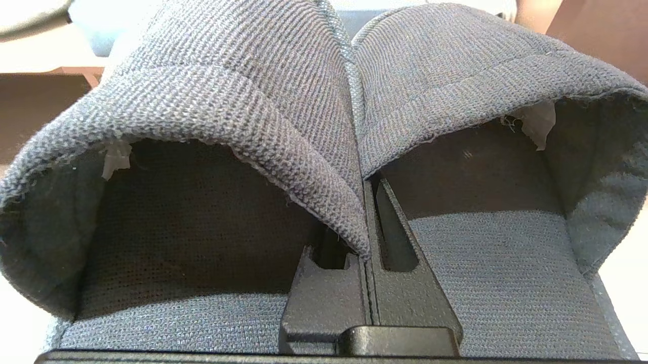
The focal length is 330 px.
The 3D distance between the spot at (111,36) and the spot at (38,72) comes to 6in.
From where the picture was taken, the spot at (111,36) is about 22in away.
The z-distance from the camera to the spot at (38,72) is 23in.
